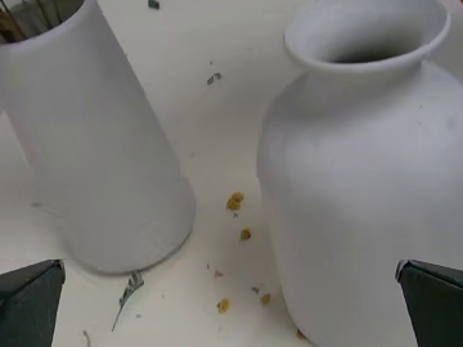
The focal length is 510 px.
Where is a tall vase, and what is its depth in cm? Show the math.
Position in the image: (118, 194)
Edges: (23, 4), (151, 264)
Size in the image = √((151 − 23)² + (264 − 4)²) = 290 px
Physical size ≈ 14.2 cm
Depth = focal length × physical size / size in the image = 510 × 14.2 / 290 = 25.0 cm
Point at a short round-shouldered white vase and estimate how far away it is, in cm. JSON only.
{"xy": [376, 152], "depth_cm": 14.7}
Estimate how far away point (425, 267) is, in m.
0.091
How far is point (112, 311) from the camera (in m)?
0.275
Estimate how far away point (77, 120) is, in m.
0.222
